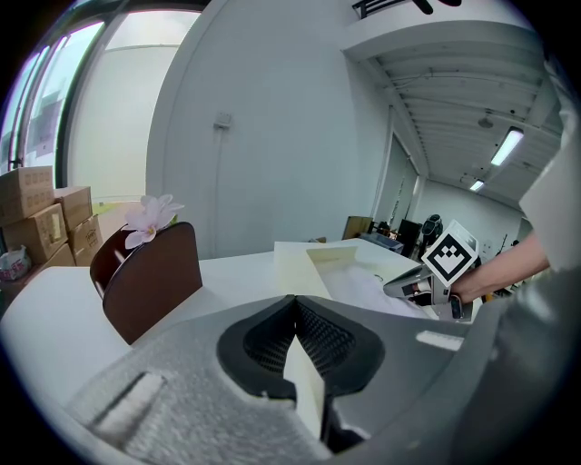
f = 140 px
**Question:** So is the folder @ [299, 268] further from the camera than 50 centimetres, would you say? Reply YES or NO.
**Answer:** NO.

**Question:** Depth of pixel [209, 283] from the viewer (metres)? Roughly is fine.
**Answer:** 0.22 metres.

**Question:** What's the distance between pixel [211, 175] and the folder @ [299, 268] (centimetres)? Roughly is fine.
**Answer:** 73 centimetres.

